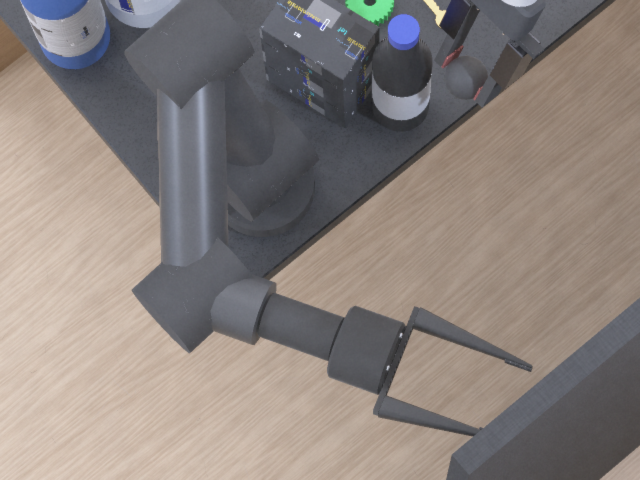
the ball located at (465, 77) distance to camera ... 6.9 feet
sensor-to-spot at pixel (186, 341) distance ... 6.7 feet
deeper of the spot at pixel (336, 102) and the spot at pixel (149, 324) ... the spot at pixel (149, 324)
